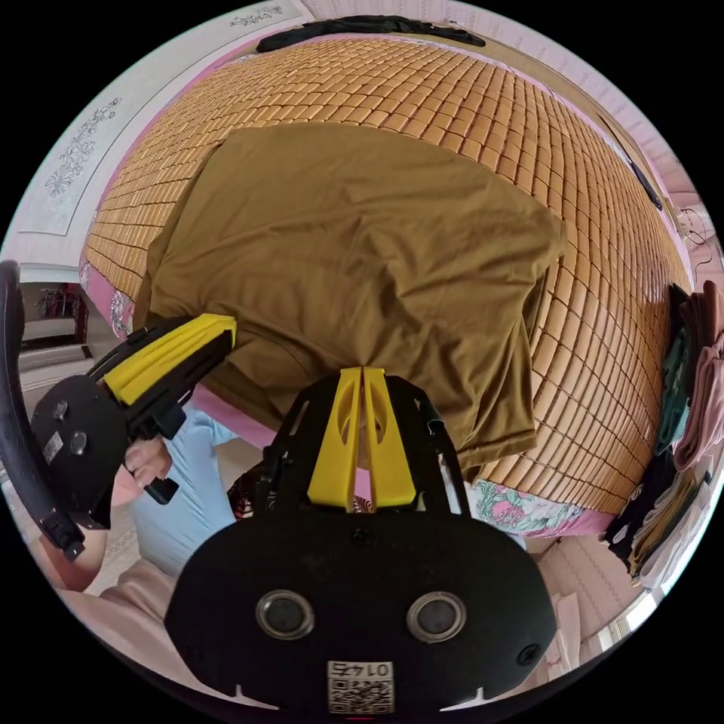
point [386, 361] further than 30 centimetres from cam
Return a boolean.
False
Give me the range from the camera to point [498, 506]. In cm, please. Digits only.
18.7
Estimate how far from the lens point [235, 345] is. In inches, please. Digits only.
6.3
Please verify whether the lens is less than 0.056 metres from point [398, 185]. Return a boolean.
False
